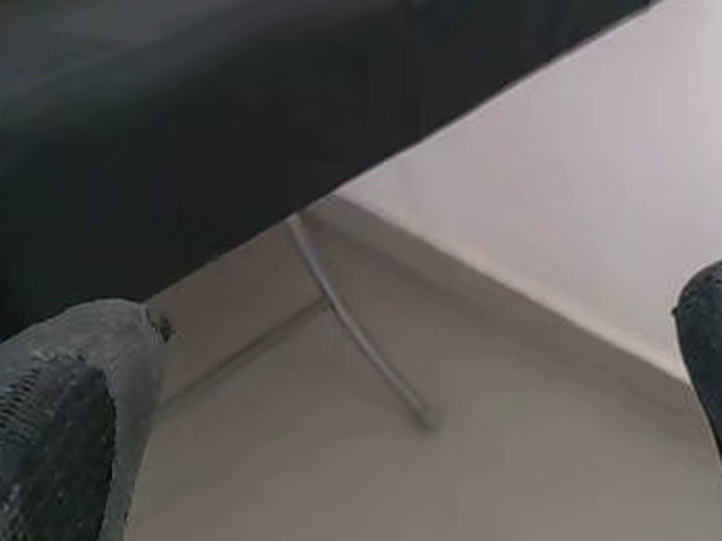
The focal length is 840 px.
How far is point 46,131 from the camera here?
33.3 centimetres

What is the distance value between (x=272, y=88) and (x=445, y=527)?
63.6cm

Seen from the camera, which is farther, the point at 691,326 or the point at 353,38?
the point at 353,38

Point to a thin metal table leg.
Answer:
(351, 320)

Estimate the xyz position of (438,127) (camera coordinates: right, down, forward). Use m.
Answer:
(0.047, -0.087, 0.504)

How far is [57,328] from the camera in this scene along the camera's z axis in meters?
0.085

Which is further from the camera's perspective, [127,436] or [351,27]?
[351,27]

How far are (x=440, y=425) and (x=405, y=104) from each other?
1.980 ft

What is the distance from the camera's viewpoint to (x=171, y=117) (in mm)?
367

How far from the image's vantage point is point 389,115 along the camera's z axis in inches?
18.30

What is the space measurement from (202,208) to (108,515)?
33.0cm

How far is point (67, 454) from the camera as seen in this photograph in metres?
0.073

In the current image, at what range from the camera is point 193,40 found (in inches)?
14.58

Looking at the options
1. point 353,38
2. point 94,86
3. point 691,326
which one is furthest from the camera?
point 353,38

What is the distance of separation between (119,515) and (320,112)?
35.9 cm

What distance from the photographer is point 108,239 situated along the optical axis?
372 millimetres

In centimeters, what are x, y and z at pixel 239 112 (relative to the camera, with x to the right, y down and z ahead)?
(-5.7, -7.4, 39.2)

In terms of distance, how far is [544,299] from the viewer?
3.474ft
